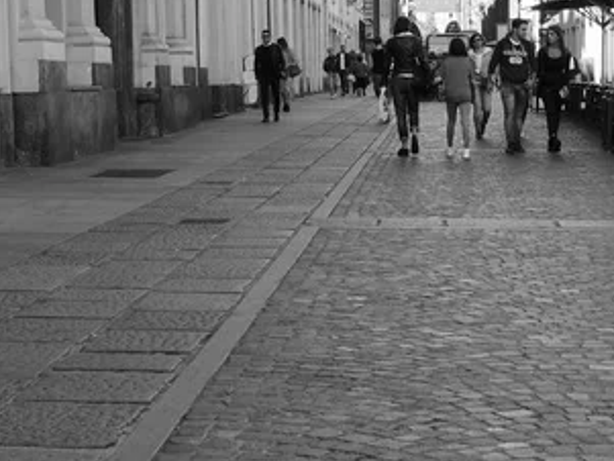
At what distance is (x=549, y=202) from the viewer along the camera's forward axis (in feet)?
47.1

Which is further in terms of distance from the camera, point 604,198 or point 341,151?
point 341,151

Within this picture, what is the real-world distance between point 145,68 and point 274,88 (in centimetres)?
630

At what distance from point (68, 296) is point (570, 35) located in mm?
64998

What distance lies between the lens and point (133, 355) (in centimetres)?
727

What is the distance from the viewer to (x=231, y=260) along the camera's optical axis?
10476 millimetres

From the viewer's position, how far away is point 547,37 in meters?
22.5

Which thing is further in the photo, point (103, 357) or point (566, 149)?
point (566, 149)

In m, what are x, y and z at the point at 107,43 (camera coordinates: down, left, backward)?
(-2.34, 2.50, -21.24)

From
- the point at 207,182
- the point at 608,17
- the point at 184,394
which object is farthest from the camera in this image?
the point at 608,17

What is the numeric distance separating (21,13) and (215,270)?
9.33m

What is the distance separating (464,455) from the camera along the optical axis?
17.8ft

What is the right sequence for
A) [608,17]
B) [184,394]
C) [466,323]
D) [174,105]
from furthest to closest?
[608,17] → [174,105] → [466,323] → [184,394]

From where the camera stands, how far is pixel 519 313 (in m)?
8.42

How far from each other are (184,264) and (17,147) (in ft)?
28.1

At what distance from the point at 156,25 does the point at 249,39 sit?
13151 mm

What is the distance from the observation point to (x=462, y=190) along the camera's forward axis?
1561cm

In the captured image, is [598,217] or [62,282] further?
[598,217]

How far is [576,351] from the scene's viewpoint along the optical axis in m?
7.31

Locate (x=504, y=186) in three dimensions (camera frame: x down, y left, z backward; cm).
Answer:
(-42, -191, -1611)

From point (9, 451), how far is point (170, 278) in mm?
4161

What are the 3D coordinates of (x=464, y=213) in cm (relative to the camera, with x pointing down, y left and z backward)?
(-14, -127, -1350)

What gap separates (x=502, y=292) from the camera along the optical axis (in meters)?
9.13
